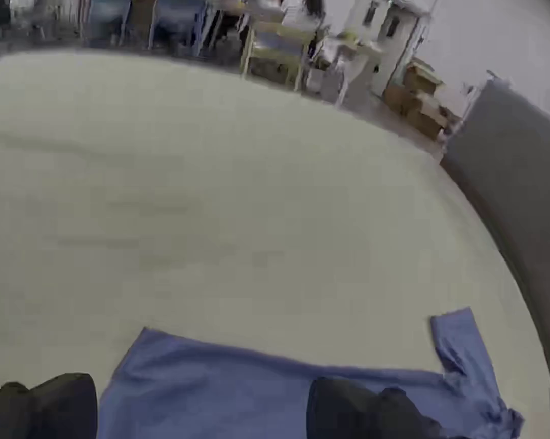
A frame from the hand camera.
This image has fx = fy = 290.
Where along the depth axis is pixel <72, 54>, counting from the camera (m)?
0.779 m.
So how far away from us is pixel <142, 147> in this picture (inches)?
18.2 in.
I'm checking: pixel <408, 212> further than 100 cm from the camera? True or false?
False.
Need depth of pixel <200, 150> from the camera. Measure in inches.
20.3 in.
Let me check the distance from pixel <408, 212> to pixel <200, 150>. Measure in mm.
508 mm.
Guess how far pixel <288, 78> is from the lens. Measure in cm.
287.2 cm.
